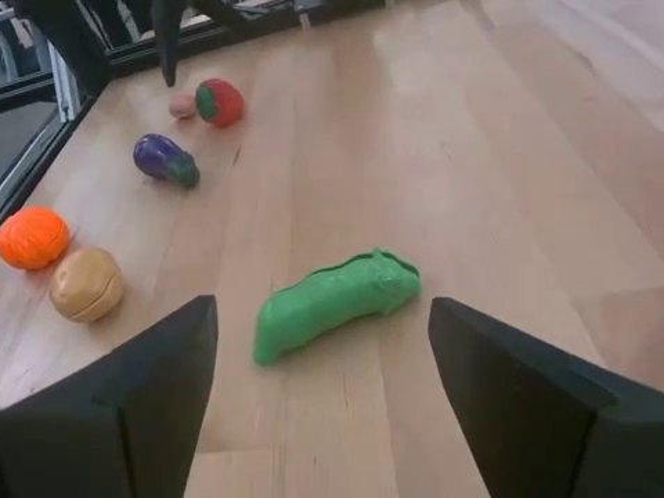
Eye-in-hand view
* **depth to the spot at pixel [31, 61]:** 2036 millimeters
* **depth to the green pod located at [334, 305]:** 225 millimeters
* **depth to the spot at pixel [370, 157]:** 349 millimeters
* **depth to the spot at pixel [399, 213]:** 297 millimeters
* **depth to the spot at pixel [56, 439]:** 40 millimeters
